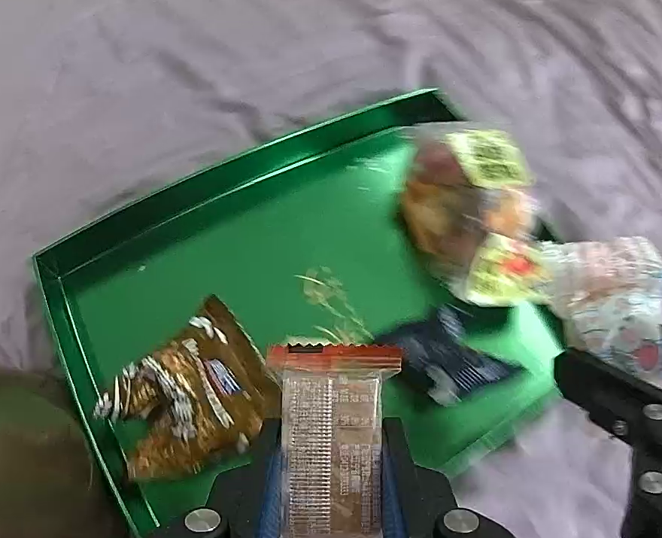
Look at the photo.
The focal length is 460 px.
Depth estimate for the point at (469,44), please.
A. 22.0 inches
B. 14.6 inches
B
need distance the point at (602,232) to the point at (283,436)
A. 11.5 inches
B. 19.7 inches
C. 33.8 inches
A
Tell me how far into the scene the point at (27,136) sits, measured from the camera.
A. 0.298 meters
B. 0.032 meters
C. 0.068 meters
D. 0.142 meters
A
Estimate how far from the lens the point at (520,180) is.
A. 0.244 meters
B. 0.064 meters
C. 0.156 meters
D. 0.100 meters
A
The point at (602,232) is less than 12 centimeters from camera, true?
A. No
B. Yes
A
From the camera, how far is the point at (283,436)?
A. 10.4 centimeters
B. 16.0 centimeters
A
